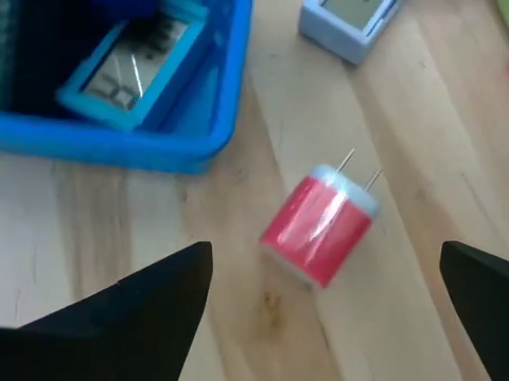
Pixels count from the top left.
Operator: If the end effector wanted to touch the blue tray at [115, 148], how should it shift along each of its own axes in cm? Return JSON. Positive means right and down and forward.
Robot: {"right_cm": -5.5, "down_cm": -3.7, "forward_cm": -1.4}
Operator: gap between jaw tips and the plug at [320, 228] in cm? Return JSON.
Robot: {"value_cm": 0.8}
